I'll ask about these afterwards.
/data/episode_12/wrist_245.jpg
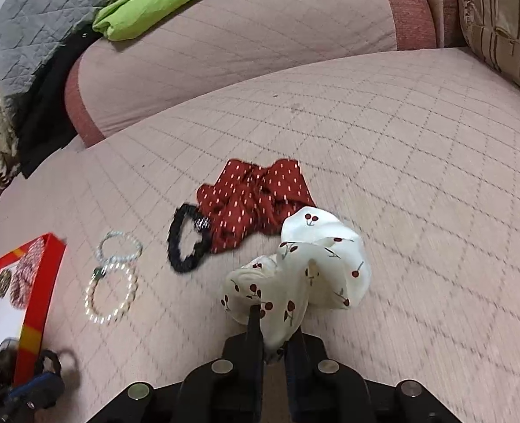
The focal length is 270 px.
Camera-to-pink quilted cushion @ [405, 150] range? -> 21 centimeters.
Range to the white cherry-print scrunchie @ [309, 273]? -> 11 centimeters.
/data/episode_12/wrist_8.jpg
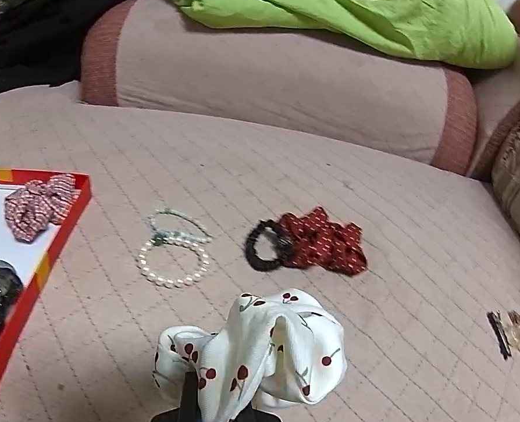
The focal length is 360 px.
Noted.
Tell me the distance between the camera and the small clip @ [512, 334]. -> 34 centimeters.
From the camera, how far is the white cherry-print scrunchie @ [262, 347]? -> 9 centimeters.
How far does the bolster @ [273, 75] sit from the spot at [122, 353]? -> 52 centimeters.
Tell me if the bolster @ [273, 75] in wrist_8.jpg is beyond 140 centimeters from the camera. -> No.
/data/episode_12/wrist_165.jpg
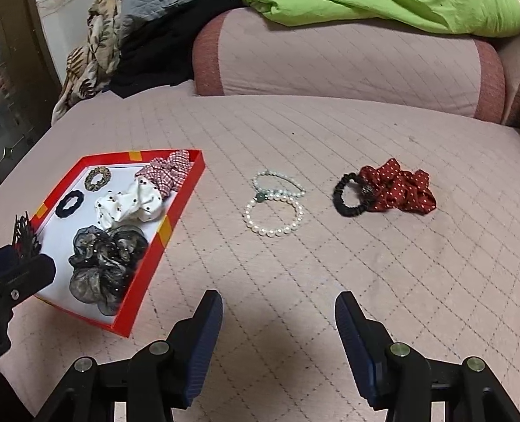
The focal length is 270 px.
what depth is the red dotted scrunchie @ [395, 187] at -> 28 centimeters.
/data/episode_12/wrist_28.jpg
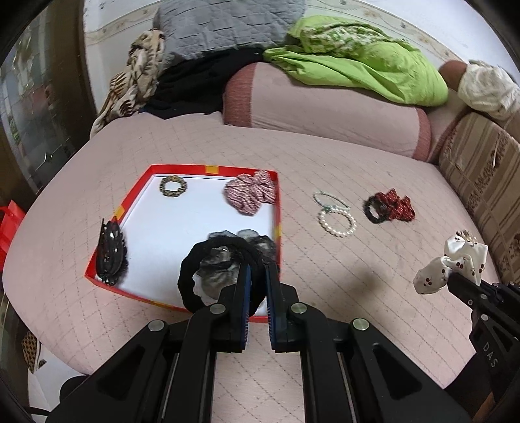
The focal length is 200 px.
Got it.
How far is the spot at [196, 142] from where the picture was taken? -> 49 centimeters.
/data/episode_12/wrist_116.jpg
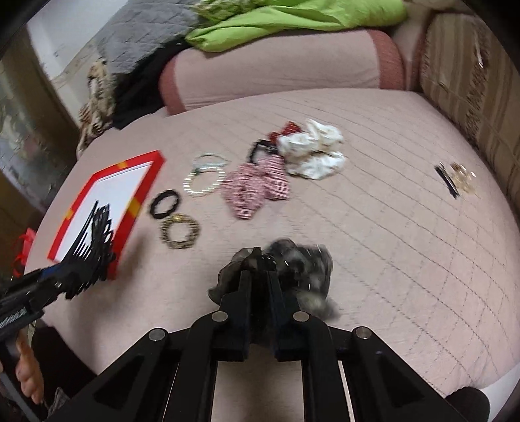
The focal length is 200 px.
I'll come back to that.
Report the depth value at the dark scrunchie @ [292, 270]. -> 12 centimeters.
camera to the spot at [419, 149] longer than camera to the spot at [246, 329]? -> Yes.
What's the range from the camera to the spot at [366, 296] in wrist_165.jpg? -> 23 centimeters.
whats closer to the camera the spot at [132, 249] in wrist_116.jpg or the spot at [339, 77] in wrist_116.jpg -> The spot at [132, 249] in wrist_116.jpg.
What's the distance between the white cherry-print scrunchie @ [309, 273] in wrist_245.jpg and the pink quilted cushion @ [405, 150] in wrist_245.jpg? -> 17 centimeters.
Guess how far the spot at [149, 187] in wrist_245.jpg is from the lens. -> 30 centimeters.
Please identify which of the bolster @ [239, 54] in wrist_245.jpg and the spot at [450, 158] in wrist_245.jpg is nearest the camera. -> The spot at [450, 158] in wrist_245.jpg.
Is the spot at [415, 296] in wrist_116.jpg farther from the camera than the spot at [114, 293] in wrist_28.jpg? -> No.
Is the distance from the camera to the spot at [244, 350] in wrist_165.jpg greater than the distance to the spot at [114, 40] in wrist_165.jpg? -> No.
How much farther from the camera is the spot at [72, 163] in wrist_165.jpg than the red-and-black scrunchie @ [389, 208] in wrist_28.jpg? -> 13 centimeters.
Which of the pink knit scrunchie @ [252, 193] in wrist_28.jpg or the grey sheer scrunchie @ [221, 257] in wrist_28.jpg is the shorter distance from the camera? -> The grey sheer scrunchie.
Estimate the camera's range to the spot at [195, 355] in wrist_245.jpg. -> 16 centimeters.
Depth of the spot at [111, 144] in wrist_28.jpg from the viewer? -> 49 centimeters.
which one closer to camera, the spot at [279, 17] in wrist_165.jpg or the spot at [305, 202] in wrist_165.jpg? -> The spot at [305, 202] in wrist_165.jpg.
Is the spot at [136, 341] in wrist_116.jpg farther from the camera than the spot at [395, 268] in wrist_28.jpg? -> No.
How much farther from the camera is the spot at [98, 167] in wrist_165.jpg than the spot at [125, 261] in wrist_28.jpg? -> 18 centimeters.
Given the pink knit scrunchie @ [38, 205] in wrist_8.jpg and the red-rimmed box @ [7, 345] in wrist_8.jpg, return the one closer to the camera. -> The red-rimmed box.
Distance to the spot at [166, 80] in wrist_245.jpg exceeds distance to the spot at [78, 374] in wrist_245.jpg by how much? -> 27 centimeters.
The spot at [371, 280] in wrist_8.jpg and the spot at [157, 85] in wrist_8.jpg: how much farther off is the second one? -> 25 centimeters.
